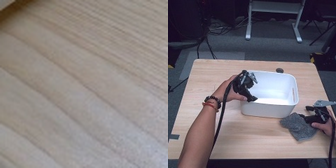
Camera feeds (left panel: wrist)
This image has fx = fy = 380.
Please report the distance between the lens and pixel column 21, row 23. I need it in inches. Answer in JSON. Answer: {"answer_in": 6.0}
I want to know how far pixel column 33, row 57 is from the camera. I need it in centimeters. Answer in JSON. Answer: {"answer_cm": 14.1}
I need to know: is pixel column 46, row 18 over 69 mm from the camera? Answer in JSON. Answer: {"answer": true}
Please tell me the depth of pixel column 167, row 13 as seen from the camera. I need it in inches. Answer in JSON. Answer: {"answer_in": 6.0}
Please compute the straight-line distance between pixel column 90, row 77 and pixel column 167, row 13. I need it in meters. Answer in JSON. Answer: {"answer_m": 0.043}
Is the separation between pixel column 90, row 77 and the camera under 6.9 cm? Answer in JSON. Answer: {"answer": false}
